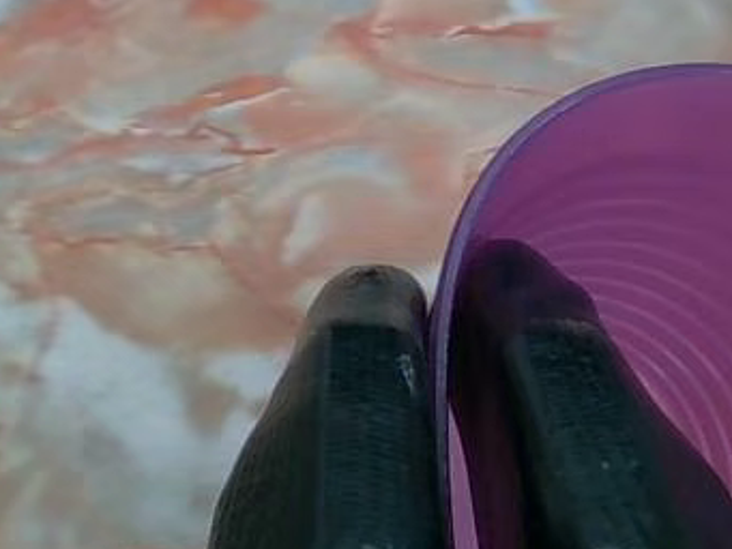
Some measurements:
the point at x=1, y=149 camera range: 0.247 meters
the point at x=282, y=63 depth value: 0.253 meters
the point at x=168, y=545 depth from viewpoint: 0.180 meters
